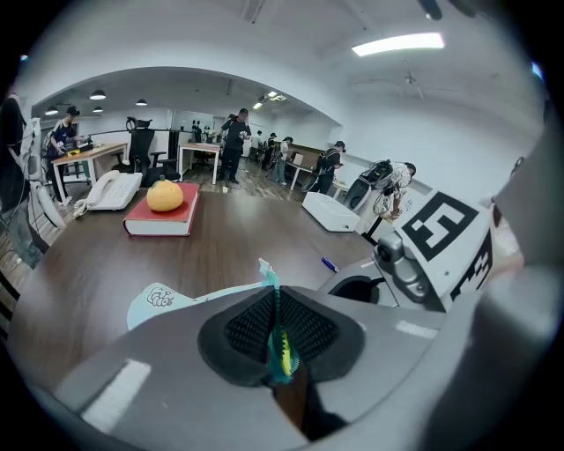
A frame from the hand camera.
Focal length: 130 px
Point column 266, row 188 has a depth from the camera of 346.8 centimetres.
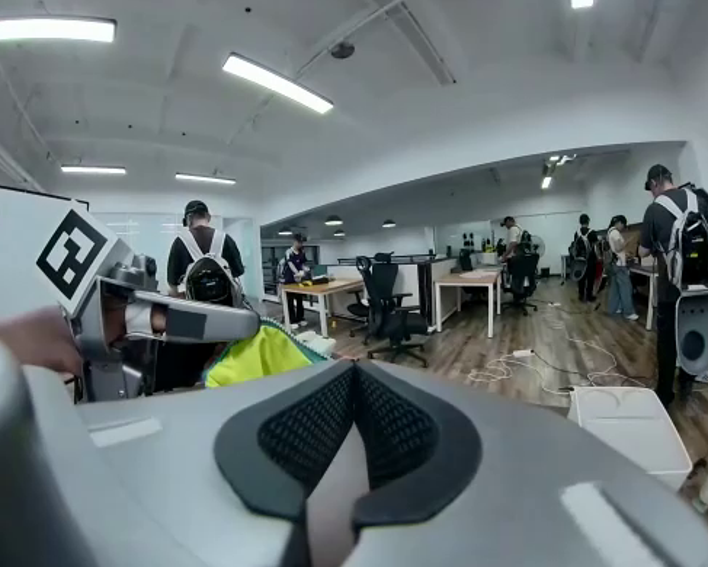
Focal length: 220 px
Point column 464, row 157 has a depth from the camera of 225.0 centimetres.
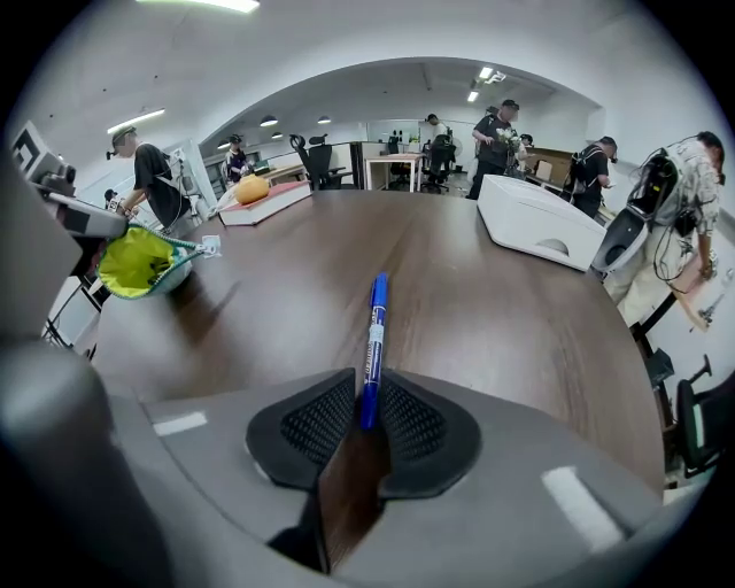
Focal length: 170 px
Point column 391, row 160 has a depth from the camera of 225.9 centimetres.
